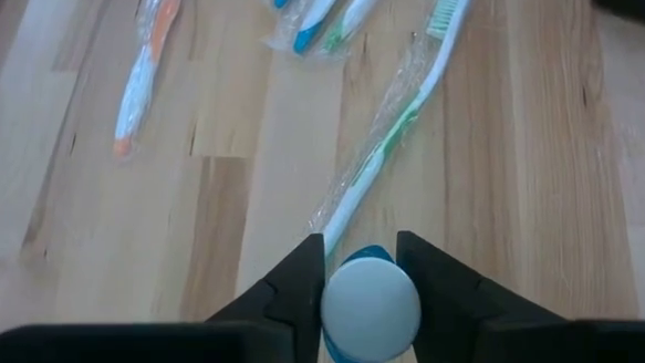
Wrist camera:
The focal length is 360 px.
Work out how far the small tube seen at column 368, row 308 is from the camera's viewpoint.
=> The small tube seen at column 368, row 308 has a depth from the camera of 8.0 centimetres.
how far is the surface at column 270, row 30 from the small tube seen at column 368, row 308 in real life
=> The small tube seen at column 368, row 308 and the surface at column 270, row 30 are 18.7 centimetres apart.
Checking: how far is the surface at column 96, row 246 from my camera right now?
=> The depth of the surface at column 96, row 246 is 19.6 centimetres.
How much more distant from the viewpoint is the surface at column 270, row 30 than the surface at column 602, row 195?
=> The front-to-back separation from the surface at column 602, row 195 back to the surface at column 270, row 30 is 6.0 centimetres.
What's the camera depth reading for the surface at column 122, row 352?
=> From where the picture was taken, the surface at column 122, row 352 is about 3.5 centimetres away.
distance the surface at column 122, row 352 and the surface at column 96, row 246
=> A string stretched from the surface at column 122, row 352 to the surface at column 96, row 246 would measure 19.2 centimetres.
does the surface at column 205, row 185 sit further than 10 centimetres away from the lens
Return a boolean.
=> true
